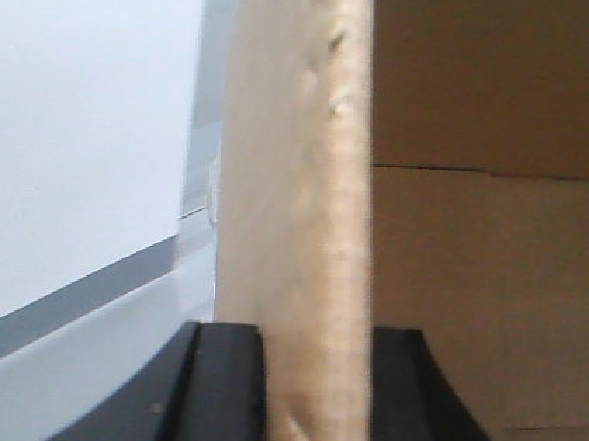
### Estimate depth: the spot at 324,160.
I'd say 87 mm.

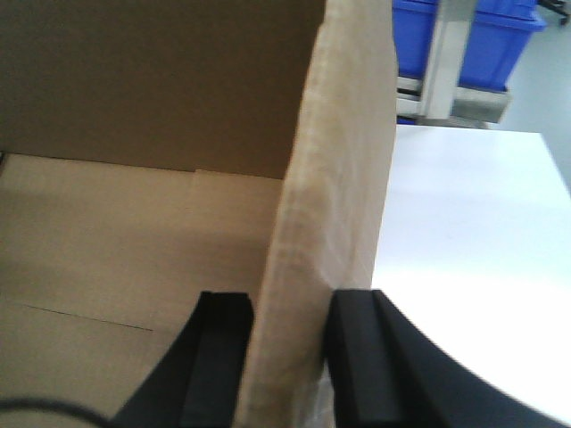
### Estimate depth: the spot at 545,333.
I'd say 514 mm.

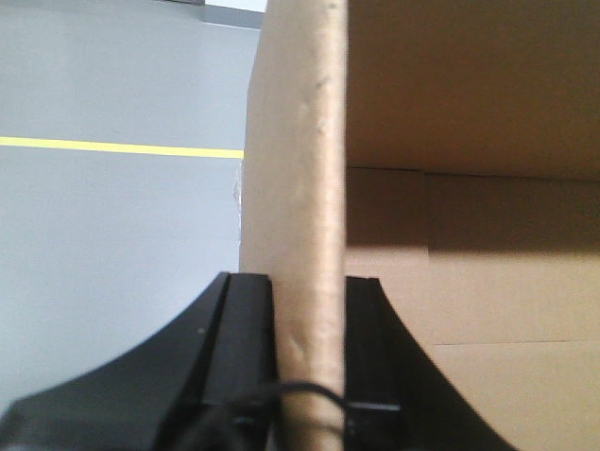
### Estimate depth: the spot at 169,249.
I'd say 1488 mm.

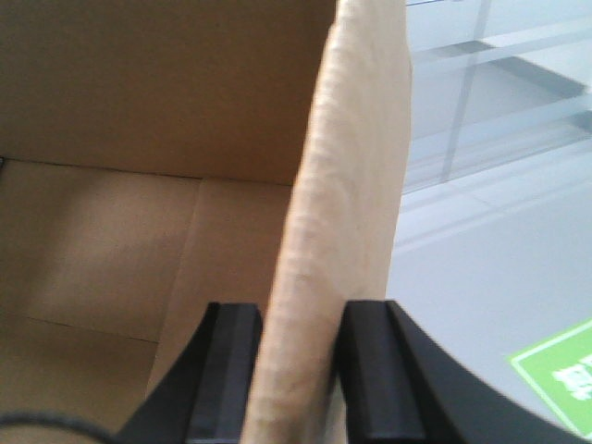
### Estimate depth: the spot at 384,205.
I'd say 174 mm.

